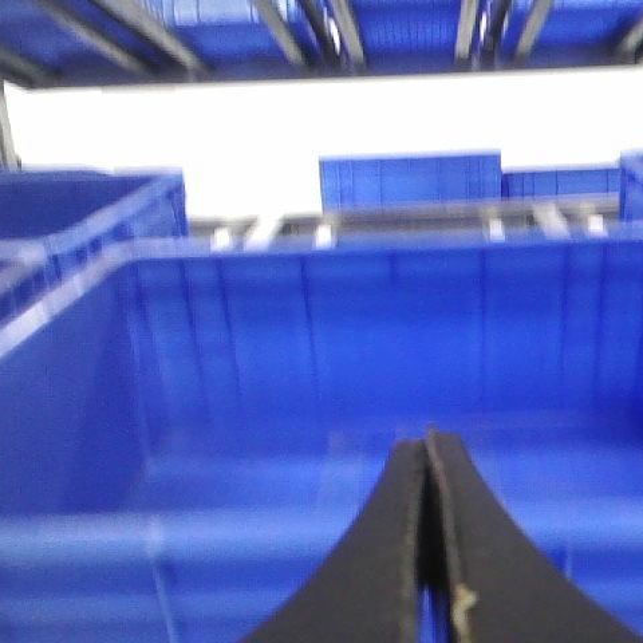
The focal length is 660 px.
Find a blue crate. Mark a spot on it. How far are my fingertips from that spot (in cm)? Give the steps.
Where the fingertips would meet: pixel (430, 487), depth: about 11.7 cm
Blue crate: pixel (354, 184), depth: about 157.5 cm
Ahead = object depth - fingertip depth = 157.5 - 11.7 = 145.8 cm
Right of the fingertips: about -14.5 cm
Down from the fingertips: about -32.4 cm
Straight-line distance = sqrt(ahead^2 + right^2 + down^2) = sqrt(145.8^2 + (-14.5)^2 + (-32.4)^2) = 150.1 cm
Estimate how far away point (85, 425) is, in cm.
43.4
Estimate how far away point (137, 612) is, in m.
0.234
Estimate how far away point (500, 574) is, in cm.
7.3
